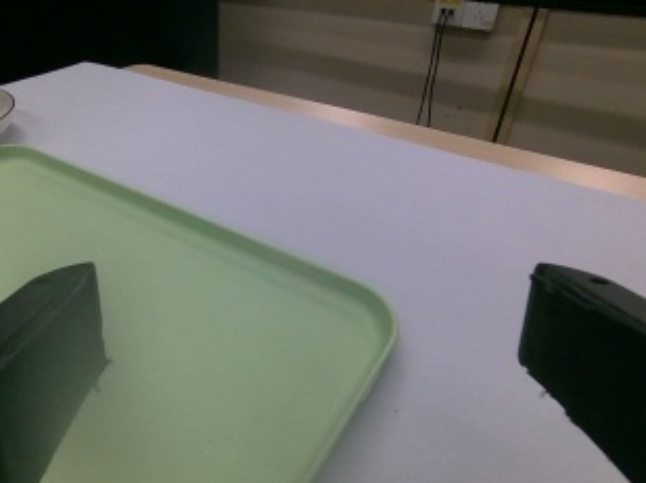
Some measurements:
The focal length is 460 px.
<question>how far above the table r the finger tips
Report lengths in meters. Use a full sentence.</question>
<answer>The tool tip's height over the table is 0.102 m.</answer>
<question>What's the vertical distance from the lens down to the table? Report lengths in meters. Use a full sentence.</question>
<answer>The lens's height over the table is 0.175 m.</answer>
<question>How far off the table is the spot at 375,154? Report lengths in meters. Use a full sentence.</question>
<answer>Measured up from the table, the spot at 375,154 is at 0.000 m.</answer>
